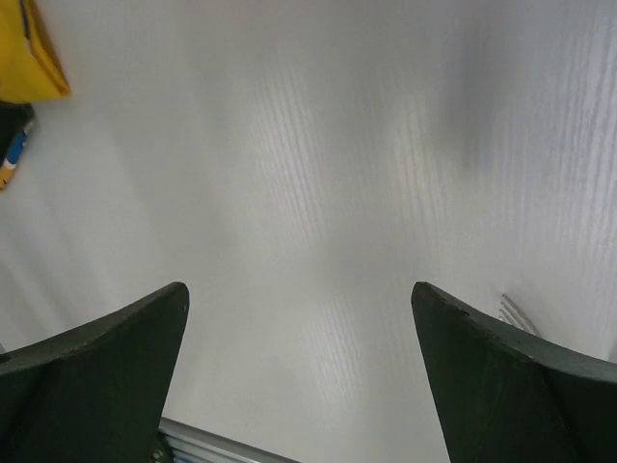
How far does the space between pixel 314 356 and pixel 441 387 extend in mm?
198

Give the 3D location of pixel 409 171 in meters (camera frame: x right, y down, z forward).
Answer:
(0.053, -0.034, 0.199)

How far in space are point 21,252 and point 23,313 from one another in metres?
0.146

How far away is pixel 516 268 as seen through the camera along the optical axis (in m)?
0.202

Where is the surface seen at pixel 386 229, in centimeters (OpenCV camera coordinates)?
(4.6, -0.3, 22.2)

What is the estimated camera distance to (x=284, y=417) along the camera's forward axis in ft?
1.224

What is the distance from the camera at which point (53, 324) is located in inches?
19.46

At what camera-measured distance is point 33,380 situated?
6.4 cm

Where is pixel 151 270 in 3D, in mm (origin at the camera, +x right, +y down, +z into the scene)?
(-141, 32, 340)

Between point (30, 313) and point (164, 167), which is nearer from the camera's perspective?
point (164, 167)

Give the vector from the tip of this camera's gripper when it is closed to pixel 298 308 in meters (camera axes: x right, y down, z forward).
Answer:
(-0.004, 0.035, 0.137)

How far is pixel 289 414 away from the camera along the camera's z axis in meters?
0.366

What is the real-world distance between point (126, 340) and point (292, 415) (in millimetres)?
308

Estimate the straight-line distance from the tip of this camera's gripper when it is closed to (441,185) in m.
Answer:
0.098

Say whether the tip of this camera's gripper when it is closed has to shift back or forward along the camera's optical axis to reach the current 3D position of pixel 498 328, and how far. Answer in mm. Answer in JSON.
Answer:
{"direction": "back", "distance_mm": 52}

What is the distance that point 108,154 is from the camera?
28.6 centimetres

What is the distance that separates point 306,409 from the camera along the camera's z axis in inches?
13.82

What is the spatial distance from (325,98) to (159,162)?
0.450 ft

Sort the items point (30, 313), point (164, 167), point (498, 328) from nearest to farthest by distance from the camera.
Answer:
1. point (498, 328)
2. point (164, 167)
3. point (30, 313)

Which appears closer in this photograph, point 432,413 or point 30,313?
point 432,413

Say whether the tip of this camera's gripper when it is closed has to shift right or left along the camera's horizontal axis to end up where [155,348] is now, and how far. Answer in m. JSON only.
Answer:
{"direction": "left", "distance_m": 0.044}

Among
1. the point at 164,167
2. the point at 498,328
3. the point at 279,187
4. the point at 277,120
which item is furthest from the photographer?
the point at 164,167

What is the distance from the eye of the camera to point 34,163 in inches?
13.10

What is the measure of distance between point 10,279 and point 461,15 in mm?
572

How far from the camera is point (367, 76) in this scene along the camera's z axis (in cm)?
18.4

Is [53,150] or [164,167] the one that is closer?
[164,167]

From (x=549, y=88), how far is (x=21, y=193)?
43.6 cm
